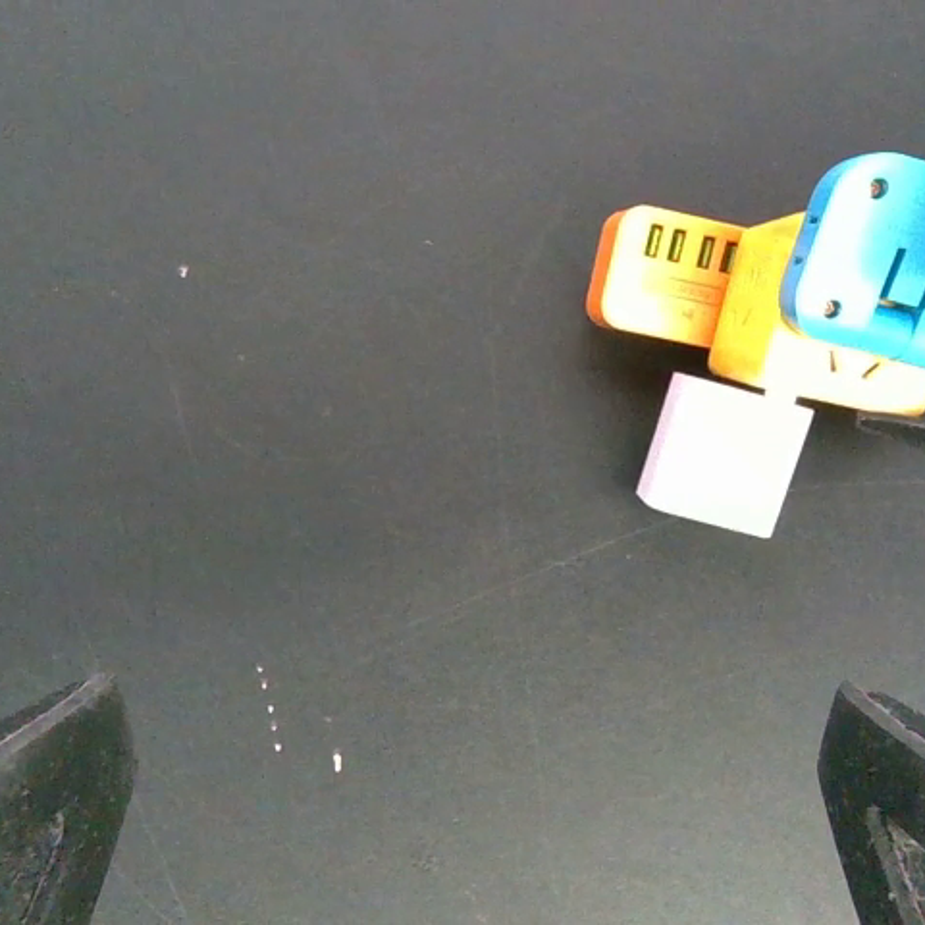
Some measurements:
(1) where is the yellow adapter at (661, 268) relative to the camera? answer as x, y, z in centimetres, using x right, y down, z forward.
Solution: (7.1, -7.5, 28.5)
